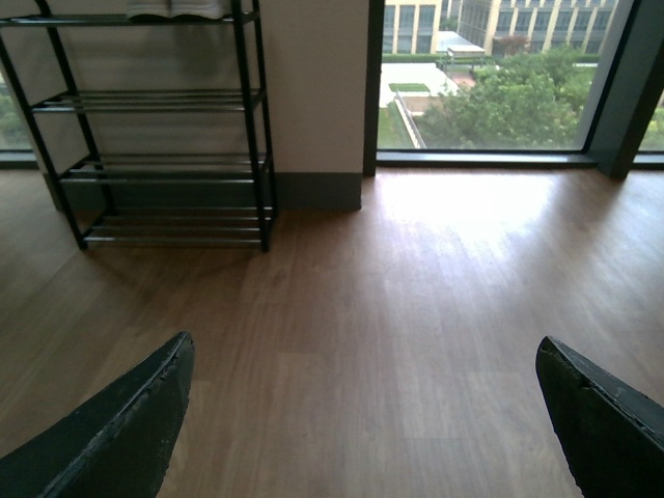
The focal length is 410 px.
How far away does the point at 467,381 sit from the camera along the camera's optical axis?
28.36 inches

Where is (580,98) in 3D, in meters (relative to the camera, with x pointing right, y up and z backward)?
(0.875, 0.550, -1.443)

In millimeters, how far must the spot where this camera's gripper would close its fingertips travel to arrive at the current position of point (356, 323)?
755

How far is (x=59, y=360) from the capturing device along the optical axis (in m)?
0.764

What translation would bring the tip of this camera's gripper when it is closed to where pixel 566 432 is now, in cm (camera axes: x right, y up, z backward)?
(4.2, -1.6, 1.3)

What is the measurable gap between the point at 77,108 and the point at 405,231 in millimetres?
893

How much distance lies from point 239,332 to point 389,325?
30.2 centimetres

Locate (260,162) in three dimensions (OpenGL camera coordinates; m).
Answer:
(-0.203, 0.260, -1.172)

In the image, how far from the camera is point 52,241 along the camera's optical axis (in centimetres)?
112.3

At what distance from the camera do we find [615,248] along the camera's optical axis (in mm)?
1077

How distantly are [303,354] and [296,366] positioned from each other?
0.033m

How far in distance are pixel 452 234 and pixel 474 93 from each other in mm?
615

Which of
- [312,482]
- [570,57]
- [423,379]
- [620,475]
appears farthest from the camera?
[570,57]

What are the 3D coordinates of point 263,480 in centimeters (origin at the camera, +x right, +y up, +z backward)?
(-9.8, -32.2, -58.1)

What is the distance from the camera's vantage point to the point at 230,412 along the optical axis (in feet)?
2.210

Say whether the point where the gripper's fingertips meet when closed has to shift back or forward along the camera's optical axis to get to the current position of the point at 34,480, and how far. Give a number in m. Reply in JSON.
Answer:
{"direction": "back", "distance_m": 0.043}

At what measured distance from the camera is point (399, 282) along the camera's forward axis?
95.5cm

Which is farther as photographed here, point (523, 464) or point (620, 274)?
point (620, 274)

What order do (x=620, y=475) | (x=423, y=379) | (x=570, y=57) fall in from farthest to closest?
(x=570, y=57)
(x=423, y=379)
(x=620, y=475)

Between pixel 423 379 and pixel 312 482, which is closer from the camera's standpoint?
pixel 312 482

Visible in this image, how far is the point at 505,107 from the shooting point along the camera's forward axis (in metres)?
1.462

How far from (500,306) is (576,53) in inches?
40.68

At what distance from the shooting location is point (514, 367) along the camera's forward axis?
74.3cm

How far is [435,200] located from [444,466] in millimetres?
883

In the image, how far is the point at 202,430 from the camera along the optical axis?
64.6 centimetres

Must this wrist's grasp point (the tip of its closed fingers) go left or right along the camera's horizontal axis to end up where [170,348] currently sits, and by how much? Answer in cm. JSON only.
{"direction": "left", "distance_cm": 4.2}
